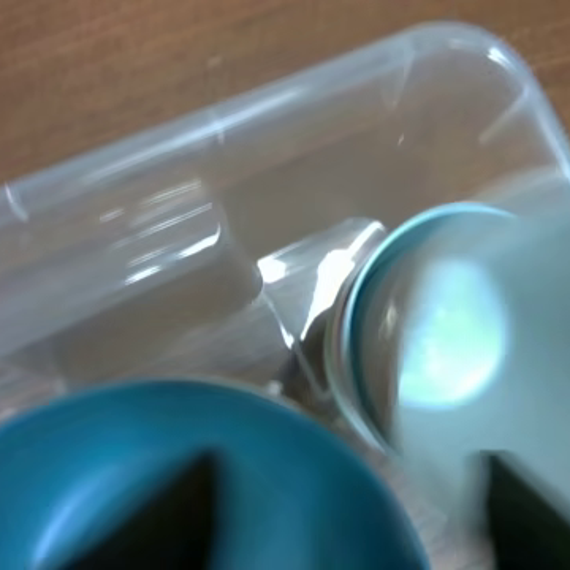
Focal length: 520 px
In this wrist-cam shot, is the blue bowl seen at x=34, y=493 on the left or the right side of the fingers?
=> The answer is left.
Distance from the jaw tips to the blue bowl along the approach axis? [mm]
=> I'd say 58 mm.
